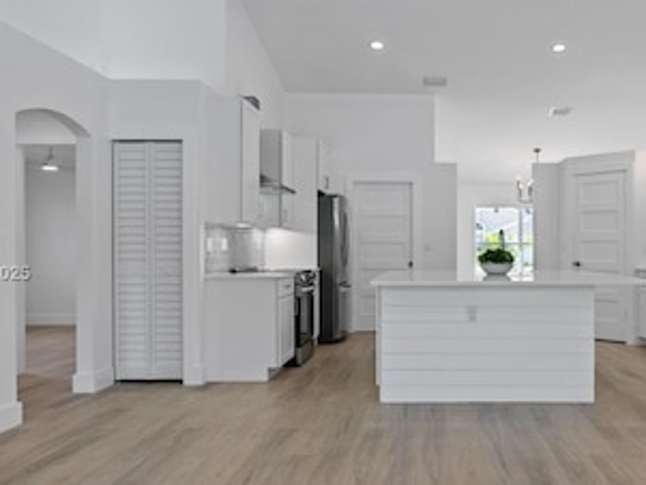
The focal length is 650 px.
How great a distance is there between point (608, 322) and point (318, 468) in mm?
5712

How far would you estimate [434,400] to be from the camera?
15.0 feet

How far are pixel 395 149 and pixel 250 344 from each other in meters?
4.14

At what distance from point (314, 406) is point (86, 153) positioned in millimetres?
2787

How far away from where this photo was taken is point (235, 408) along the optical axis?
15.5 feet

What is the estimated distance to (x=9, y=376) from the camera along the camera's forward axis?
4.45 m

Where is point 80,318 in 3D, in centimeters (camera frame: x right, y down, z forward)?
(-189, 63, 566)

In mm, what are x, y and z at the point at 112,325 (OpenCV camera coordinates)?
(-1707, 706, 5867)

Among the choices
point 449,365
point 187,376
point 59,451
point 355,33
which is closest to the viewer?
point 59,451

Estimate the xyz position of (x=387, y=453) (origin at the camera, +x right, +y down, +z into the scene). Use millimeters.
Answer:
(352, 1133, 3444)

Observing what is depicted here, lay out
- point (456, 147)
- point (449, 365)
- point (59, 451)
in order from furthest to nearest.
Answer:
point (456, 147) → point (449, 365) → point (59, 451)

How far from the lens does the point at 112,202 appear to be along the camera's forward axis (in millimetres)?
5863

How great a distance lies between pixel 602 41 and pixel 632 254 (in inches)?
99.3

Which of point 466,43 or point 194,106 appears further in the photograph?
point 466,43

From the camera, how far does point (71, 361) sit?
7.30m

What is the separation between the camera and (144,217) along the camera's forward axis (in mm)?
5816

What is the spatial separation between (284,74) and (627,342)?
5.36m

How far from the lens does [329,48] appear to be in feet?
24.9

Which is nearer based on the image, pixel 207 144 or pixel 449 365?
pixel 449 365

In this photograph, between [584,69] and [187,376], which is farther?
[584,69]

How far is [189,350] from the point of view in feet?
18.6

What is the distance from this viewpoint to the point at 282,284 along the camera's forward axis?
5951 mm

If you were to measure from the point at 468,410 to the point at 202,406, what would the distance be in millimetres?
1896
